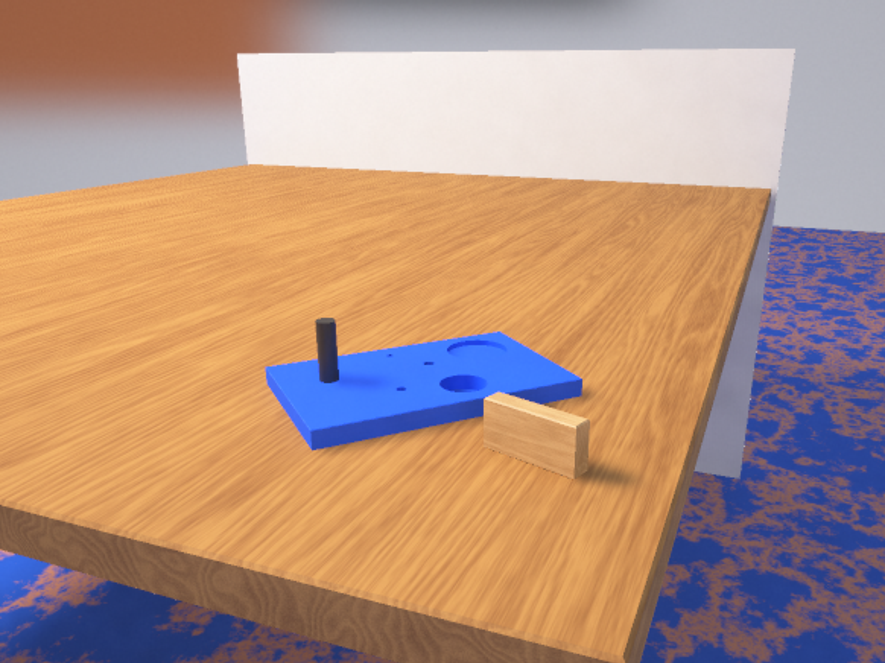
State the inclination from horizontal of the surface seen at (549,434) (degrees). 90
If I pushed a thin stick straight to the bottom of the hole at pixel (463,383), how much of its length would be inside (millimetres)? 9
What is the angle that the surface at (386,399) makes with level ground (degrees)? 0
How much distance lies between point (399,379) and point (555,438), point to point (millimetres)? 134
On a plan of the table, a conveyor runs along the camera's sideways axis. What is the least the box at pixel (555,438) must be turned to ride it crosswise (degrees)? 47
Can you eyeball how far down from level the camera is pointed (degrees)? 17
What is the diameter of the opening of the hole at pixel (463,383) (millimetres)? 30
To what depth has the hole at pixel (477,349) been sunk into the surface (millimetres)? 4
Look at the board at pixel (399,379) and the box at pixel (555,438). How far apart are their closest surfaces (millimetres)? 33
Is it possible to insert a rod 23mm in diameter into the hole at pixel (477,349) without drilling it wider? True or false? True
